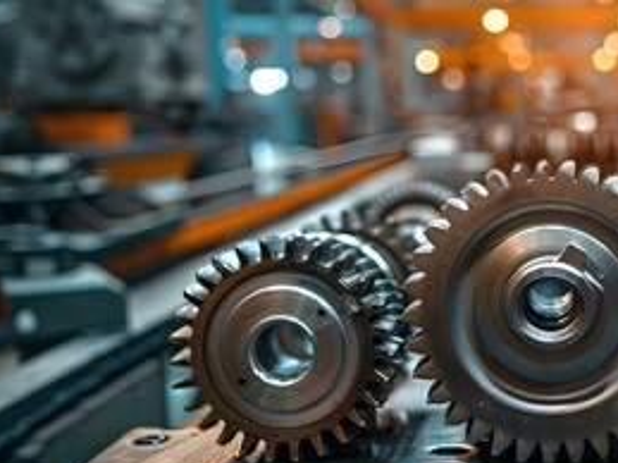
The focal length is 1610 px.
Prompt: Answer this for the image: the spot at pixel <251, 411> closer to the camera than the spot at pixel <13, 454>?
Response: Yes

Prompt: How far is the large gear at <552, 311> from where the picture was taken (cm)? Round it.
Response: Looks like 111 cm.

Prompt: I'd like the distance from the camera to the spot at pixel <292, 399>. (Unit: cm) Round it.
Response: Roughly 110 cm.

Prompt: In three-dimensional space, how far apart are the spot at pixel <251, 411> and the large gear at <552, 311> (cm)? Round it.
Response: About 22 cm apart.

Prompt: What is the distance between the camera and the spot at pixel <499, 380> (cm)? Round it.
Response: The spot at pixel <499, 380> sits about 109 cm away.

